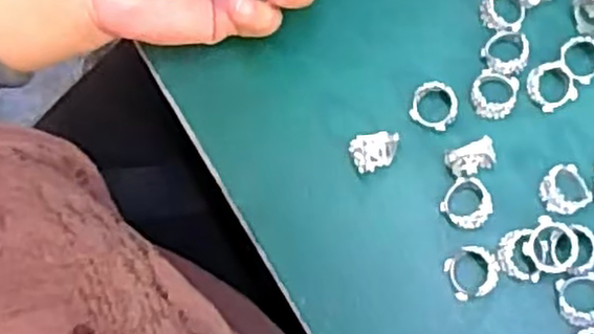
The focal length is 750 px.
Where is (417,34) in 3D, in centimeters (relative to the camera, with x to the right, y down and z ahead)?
(5.9, -6.5, 36.2)

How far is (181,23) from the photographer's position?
354mm

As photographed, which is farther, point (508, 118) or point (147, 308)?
point (508, 118)

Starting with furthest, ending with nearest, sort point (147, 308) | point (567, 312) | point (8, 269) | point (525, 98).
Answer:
point (525, 98)
point (567, 312)
point (147, 308)
point (8, 269)

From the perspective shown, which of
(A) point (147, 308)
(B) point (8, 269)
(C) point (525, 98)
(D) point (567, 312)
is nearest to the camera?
(B) point (8, 269)

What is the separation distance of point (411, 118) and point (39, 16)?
0.550 ft

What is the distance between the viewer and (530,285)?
322mm

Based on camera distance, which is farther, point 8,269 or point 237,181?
point 237,181

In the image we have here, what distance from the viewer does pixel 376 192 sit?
34.5 centimetres

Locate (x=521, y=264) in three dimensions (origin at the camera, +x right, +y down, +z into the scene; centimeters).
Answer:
(9.7, 4.3, 31.8)

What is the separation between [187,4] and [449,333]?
187 mm

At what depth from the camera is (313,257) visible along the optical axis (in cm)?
34.2

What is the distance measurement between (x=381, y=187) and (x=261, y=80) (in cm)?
8.0

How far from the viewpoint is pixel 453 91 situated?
1.121ft

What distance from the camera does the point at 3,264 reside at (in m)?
0.211

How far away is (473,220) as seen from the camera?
1.072 ft

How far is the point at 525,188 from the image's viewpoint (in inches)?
13.04

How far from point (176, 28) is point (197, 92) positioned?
0.033m

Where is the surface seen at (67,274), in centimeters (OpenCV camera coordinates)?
(-6.1, 2.9, 22.3)

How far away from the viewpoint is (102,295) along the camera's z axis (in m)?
0.231

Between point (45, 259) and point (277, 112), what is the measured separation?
161 mm

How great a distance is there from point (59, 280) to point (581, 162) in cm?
22.4

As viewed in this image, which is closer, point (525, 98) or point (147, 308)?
point (147, 308)
